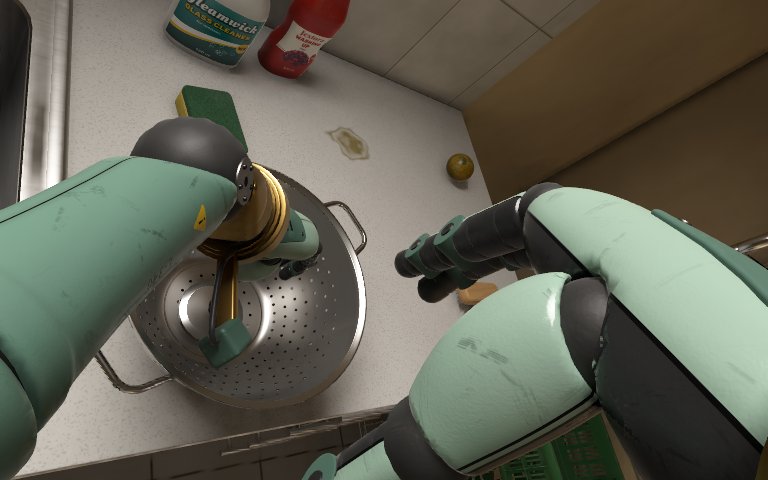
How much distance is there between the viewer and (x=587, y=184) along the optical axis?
1490 millimetres

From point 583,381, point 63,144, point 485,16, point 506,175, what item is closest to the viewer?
point 583,381

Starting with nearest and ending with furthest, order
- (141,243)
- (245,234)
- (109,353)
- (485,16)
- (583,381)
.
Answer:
(583,381) < (141,243) < (245,234) < (109,353) < (485,16)

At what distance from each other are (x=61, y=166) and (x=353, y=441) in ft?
4.558

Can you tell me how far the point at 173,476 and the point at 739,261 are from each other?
1443mm

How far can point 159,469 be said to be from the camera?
121.8 centimetres

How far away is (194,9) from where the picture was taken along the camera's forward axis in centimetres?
59.5

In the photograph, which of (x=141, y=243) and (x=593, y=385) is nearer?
(x=593, y=385)

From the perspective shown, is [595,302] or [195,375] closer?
[595,302]

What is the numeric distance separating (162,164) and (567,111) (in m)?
1.231

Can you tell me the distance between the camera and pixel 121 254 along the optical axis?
144mm

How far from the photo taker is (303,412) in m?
0.541

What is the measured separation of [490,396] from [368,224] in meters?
0.673

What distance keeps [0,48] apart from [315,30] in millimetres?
384

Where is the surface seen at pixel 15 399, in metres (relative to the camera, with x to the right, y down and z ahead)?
(-0.077, 0.033, 0.099)

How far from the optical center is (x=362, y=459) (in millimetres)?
96

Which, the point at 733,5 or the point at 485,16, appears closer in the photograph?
the point at 485,16

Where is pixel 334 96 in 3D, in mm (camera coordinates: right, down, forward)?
(-86, -250, 829)

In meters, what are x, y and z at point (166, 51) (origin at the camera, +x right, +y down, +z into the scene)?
(-0.288, -0.249, 0.630)

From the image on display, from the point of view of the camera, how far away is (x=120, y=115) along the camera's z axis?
547mm

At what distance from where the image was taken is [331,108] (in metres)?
0.809

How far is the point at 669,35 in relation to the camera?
1040mm

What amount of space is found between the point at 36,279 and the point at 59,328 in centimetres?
1.3
